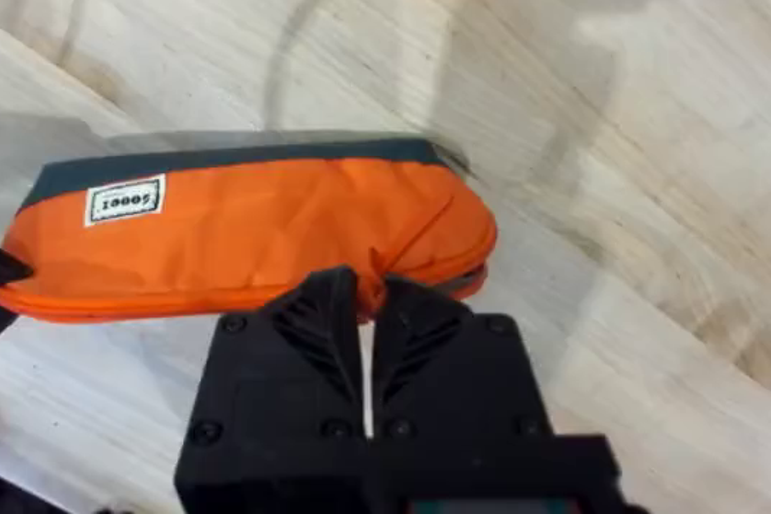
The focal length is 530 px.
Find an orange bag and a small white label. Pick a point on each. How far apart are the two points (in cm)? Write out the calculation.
Orange bag: at (156, 234), depth: about 23.3 cm
Small white label: at (120, 201), depth: about 24.6 cm
Difference in the image plane: about 2.7 cm
Depth difference = 24.6 - 23.3 = 1.3 cm
Distance = sqrt(difference in the image plane^2 + depth difference^2) = sqrt(2.7^2 + 1.3^2) = 3.0 cm
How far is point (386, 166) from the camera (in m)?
0.24
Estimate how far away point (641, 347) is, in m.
0.33
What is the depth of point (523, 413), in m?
0.12
